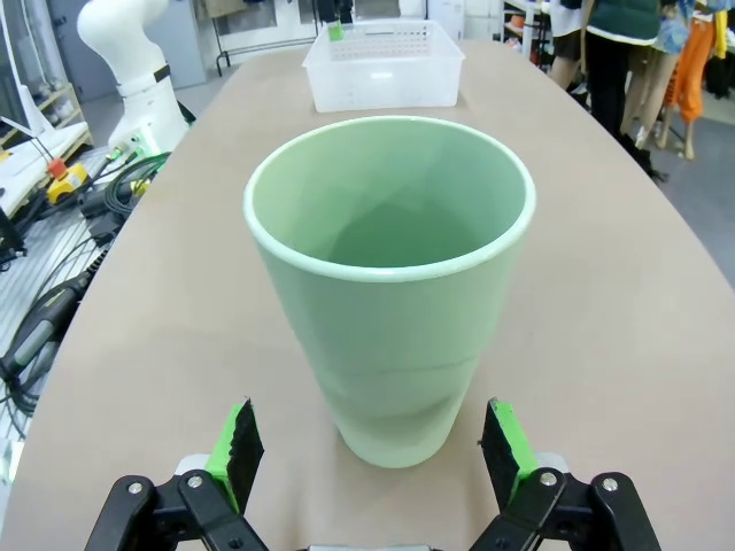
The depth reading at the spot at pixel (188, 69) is 324.8 centimeters.
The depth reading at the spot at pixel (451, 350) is 12.4 centimeters.
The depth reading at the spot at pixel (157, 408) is 24.6 centimeters.
